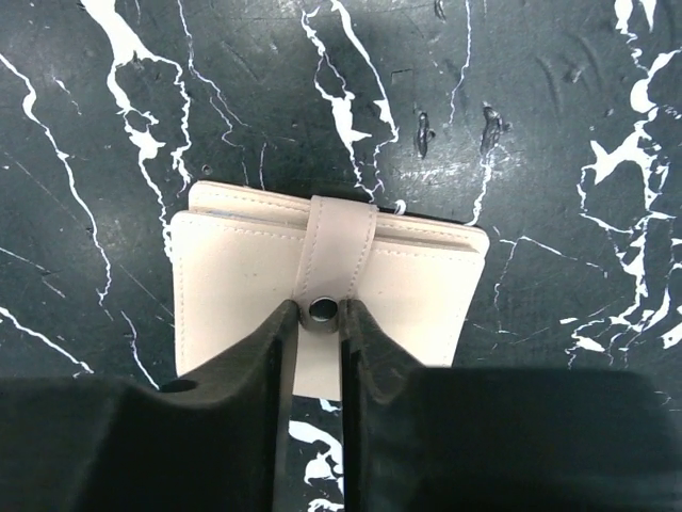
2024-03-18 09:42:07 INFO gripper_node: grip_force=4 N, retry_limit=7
**If I'm looking through this camera, how far away is the spot at pixel (108,144) (cm)? Round it.**
~14 cm

**Can you tell how far the small cream folding wallet near (240,293) is from the camera (cm)? Round it.**
~15 cm

**What distance is the metal snap near (320,309) from the camera at (cm)? Round it.**
~15 cm

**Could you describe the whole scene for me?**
A pale cream wallet with stitched edges lies on a black surface with white marble-like veins. A strap with a round metal snap holds it closed. Two dark gripper fingers reach in from the bottom of the picture, over the lower part of the wallet.

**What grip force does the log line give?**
The log line gives a grip force of 4 N.

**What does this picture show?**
It shows a robot gripper's dark fingers over a closed, light-coloured wallet on a black surface with white veining.

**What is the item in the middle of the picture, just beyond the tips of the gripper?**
A cream wallet with a snap strap

